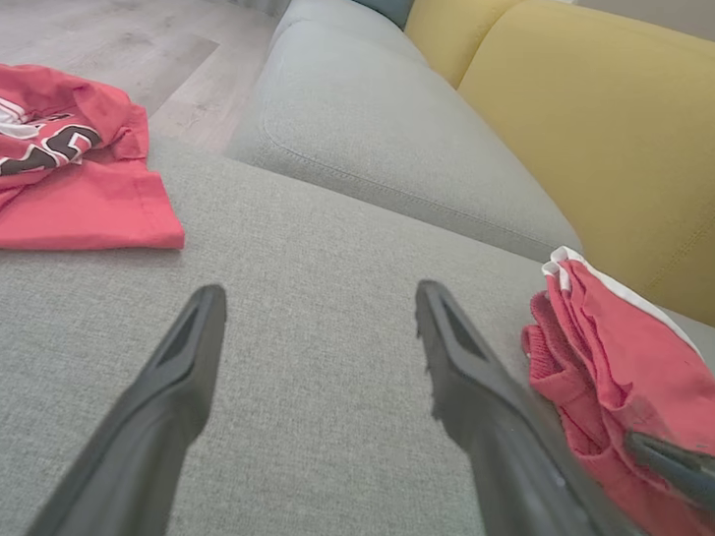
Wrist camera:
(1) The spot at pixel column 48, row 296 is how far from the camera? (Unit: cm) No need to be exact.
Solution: Estimated at 22 centimeters.
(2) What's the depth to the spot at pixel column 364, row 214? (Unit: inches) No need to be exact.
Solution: Its depth is about 18 inches.
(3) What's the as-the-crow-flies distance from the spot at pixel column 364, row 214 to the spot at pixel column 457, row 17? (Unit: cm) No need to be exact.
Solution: I get 169 centimeters.
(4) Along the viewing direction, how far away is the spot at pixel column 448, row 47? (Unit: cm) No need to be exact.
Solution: About 178 centimeters from the camera.
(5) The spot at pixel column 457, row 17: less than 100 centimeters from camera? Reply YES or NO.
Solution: NO
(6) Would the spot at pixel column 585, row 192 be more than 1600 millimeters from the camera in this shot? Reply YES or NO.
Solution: NO
